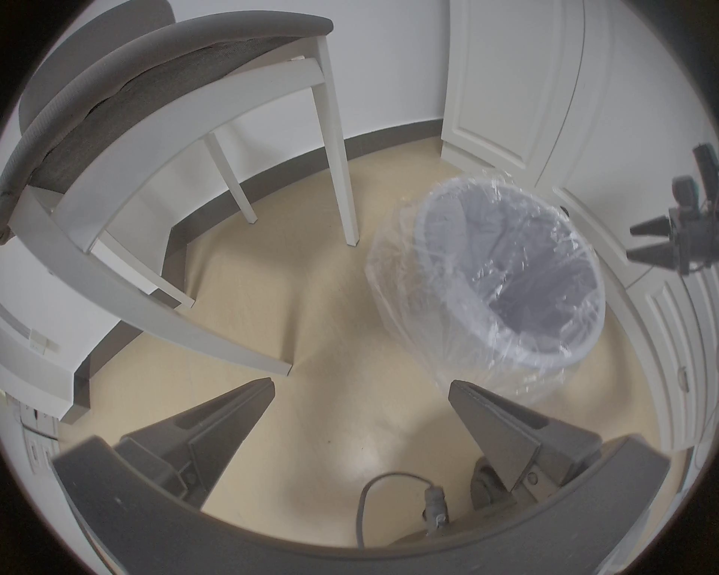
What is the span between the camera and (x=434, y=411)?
289 millimetres

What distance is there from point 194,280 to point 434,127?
1.22m

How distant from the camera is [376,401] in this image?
0.31 metres

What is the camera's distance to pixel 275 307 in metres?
0.42

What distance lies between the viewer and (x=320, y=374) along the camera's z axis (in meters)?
0.34

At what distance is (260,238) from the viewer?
20.99 inches

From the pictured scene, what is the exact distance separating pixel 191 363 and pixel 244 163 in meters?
0.62

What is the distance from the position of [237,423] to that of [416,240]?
6.88 inches

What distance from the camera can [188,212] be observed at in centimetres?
50.8

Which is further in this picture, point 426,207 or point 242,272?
point 242,272

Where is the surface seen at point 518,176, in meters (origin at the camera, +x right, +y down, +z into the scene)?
(0.487, -0.342, 0.436)

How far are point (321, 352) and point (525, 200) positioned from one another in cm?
41.3

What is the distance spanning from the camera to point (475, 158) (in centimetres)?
54.1

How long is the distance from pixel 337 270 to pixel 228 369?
33.7 centimetres

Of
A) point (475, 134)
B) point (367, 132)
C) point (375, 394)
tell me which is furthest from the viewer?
point (367, 132)

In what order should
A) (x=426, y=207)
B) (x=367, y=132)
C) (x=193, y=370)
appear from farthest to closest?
(x=367, y=132)
(x=193, y=370)
(x=426, y=207)

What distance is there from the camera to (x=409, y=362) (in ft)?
1.10

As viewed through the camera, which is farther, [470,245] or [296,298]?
[296,298]

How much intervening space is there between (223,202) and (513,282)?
2.745ft

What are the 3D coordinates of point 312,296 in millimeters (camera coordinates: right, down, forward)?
(-105, 19, 422)

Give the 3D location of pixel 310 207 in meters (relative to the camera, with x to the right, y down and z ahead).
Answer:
(-0.157, -0.257, 0.577)

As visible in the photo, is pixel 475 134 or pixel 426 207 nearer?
pixel 426 207

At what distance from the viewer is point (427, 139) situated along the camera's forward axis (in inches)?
31.08
